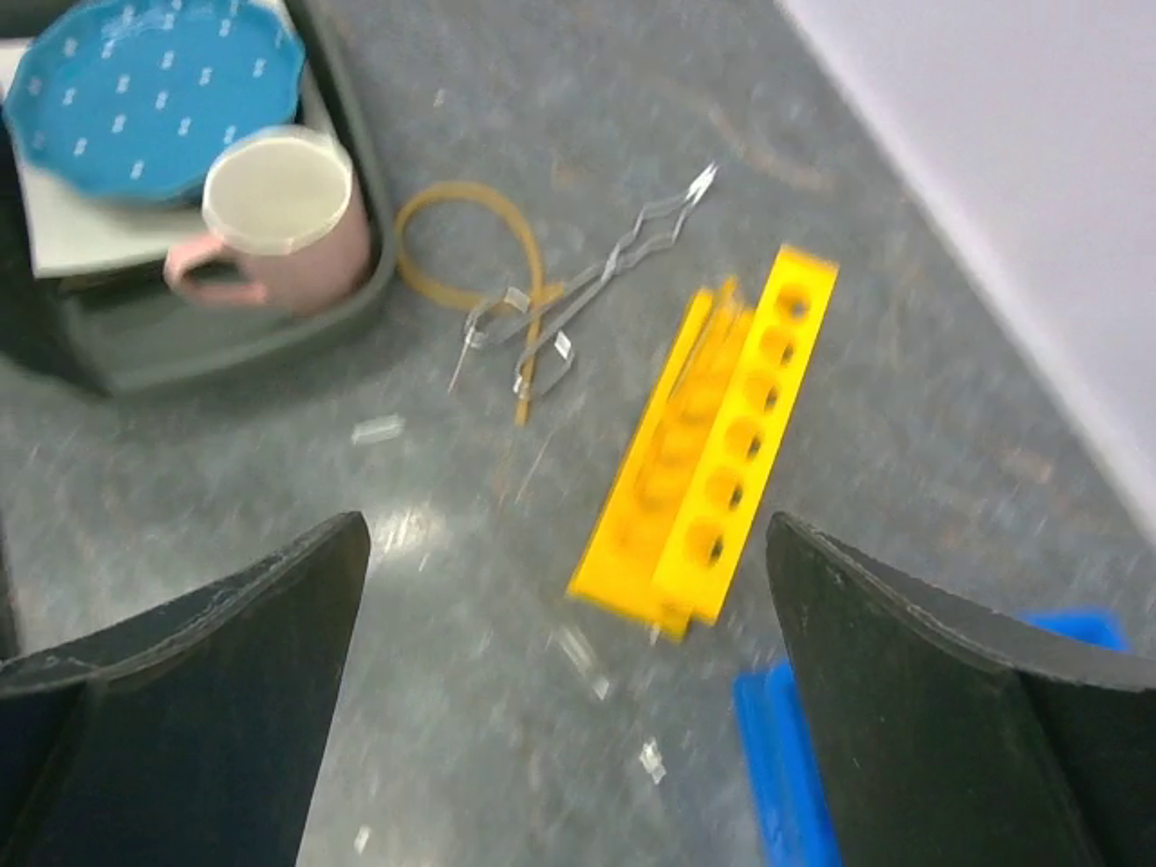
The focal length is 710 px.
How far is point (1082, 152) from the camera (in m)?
0.462
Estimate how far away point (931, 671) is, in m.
0.082
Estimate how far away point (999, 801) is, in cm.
7.0
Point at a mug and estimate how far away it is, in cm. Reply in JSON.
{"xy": [282, 208], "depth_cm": 42.5}
